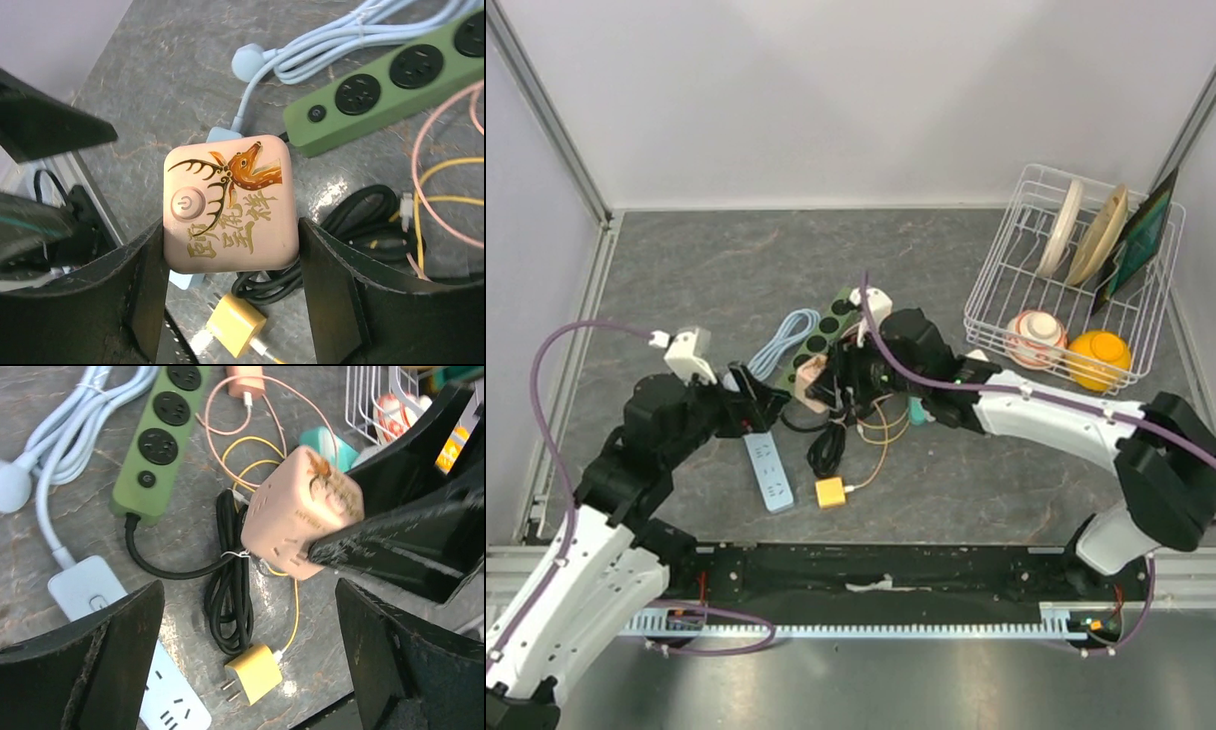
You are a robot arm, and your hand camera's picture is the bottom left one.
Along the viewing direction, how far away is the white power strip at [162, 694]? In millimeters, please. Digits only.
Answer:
263
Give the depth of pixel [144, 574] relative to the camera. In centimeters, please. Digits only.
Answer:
30.0
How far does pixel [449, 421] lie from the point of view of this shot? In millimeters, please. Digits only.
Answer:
197
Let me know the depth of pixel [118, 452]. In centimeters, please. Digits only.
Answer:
30.9
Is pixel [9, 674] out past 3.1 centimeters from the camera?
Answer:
yes
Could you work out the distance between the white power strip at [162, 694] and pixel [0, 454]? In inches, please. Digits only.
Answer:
9.1
